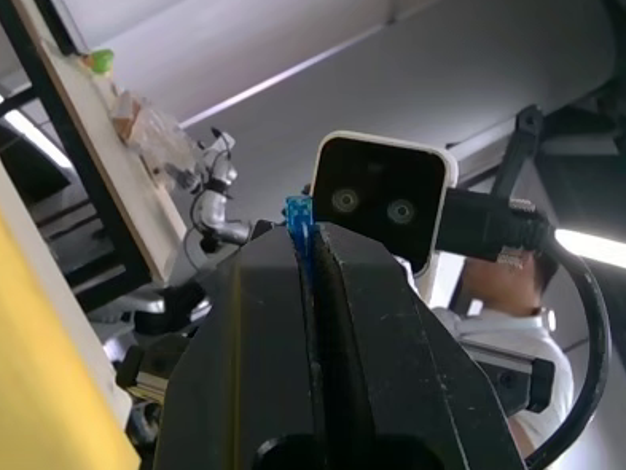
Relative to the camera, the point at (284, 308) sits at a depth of 0.071 metres.
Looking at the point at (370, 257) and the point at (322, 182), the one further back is the point at (322, 182).
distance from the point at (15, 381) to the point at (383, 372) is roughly 0.406 metres
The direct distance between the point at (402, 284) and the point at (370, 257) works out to 0.007 metres.
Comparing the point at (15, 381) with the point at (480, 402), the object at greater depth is the point at (15, 381).
